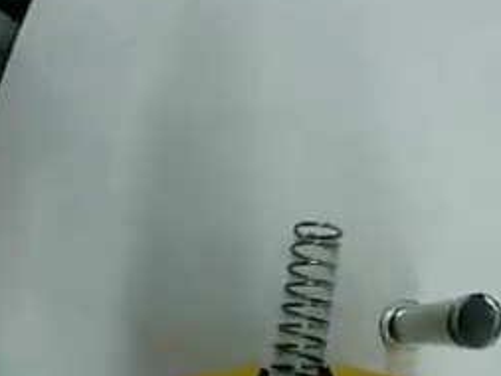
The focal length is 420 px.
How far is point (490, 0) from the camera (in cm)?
17.4
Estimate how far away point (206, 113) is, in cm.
15.4
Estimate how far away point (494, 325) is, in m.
0.070
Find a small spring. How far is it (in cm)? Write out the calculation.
Position in the image: (313, 252)
Edge pixels: (283, 301), (332, 309)
Span in pixels = sqrt((332 - 283)^2 + (309 - 301)^2) = 50 px
True span: about 1.6 cm
Distance = focal length * true span / span in pixels = 420 * 1.6 / 50 = 13.4 cm
